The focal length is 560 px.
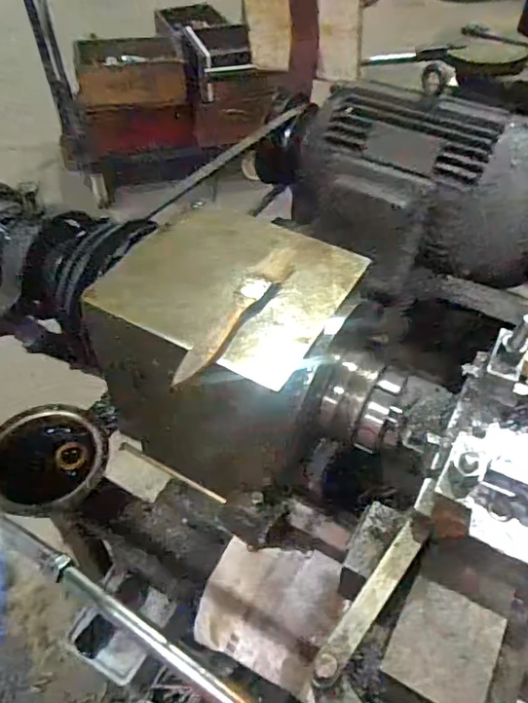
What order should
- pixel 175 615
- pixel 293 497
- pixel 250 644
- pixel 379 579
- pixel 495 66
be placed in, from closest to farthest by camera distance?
pixel 379 579
pixel 293 497
pixel 250 644
pixel 175 615
pixel 495 66

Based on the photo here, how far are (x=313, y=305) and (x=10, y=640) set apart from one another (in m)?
1.088

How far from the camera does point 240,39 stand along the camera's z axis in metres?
2.149

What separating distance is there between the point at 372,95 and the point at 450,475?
0.480m

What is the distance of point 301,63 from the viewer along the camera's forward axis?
0.894 metres

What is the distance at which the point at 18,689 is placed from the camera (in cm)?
111.6

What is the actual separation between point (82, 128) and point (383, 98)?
1.847 metres

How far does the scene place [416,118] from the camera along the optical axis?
25.03 inches

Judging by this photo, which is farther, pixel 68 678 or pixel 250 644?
pixel 68 678

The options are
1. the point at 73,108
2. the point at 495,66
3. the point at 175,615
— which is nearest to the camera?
the point at 175,615

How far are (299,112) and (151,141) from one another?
5.683 ft

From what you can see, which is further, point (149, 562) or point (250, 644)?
point (149, 562)

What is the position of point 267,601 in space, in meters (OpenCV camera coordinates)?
(0.003, 0.247, 0.550)

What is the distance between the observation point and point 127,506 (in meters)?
0.627

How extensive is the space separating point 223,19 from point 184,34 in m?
0.238

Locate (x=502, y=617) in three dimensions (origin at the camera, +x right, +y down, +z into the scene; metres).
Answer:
(0.172, 0.193, 0.403)

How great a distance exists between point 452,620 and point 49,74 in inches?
86.43

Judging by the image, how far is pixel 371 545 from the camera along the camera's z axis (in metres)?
0.457

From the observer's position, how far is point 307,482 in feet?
1.644

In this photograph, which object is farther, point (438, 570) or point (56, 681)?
point (56, 681)

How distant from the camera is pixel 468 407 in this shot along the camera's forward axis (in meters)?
0.470

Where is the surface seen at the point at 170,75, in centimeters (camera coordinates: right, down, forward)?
(-37.2, -110.4, 222.4)

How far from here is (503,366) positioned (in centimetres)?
45.6
